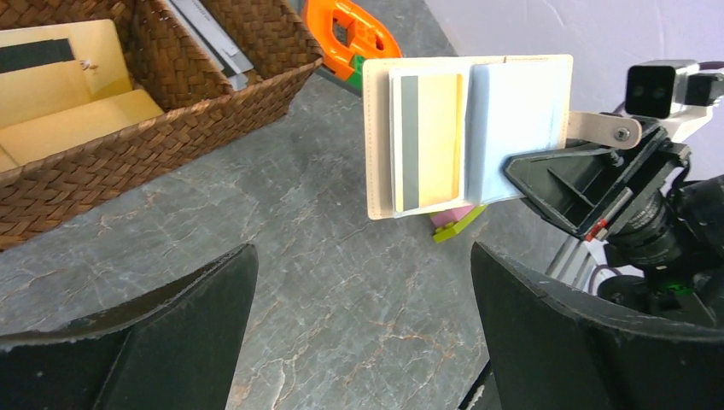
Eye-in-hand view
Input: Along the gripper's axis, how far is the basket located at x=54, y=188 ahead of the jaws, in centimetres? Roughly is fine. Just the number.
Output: 4
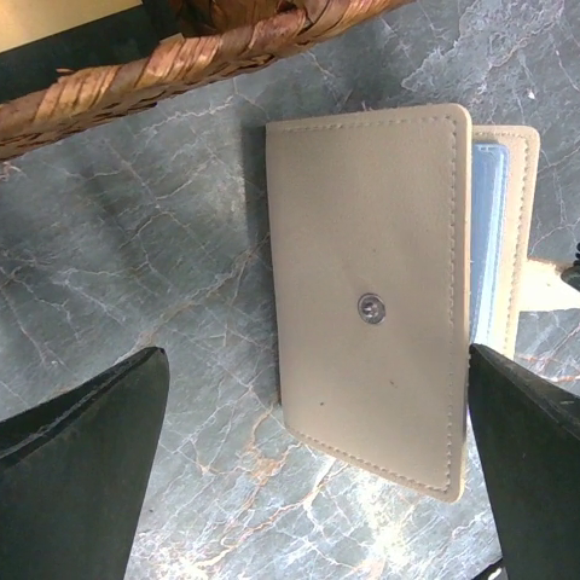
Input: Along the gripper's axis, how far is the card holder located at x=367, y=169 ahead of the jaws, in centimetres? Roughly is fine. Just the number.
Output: 3
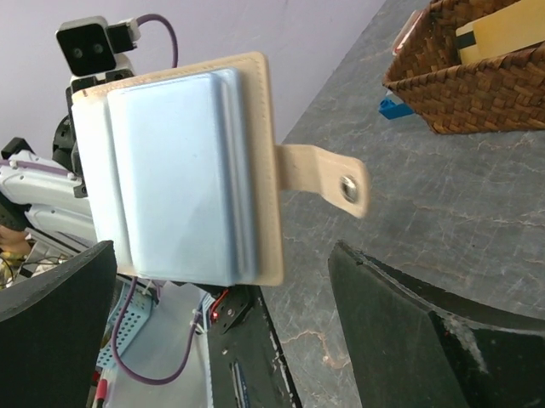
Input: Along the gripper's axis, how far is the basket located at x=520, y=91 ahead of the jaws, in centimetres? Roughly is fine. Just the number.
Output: 13
